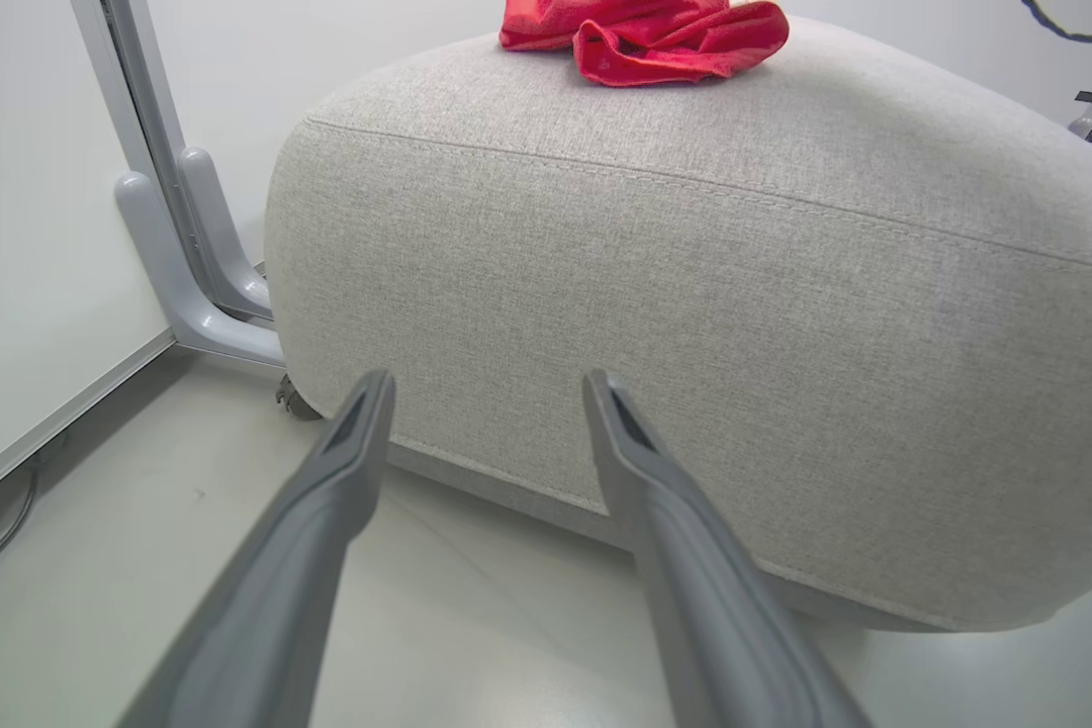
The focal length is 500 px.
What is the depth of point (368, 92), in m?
0.303
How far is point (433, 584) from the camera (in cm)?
40.9
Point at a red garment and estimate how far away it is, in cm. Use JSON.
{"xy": [646, 41], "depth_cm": 27.3}
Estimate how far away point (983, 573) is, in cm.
24.2
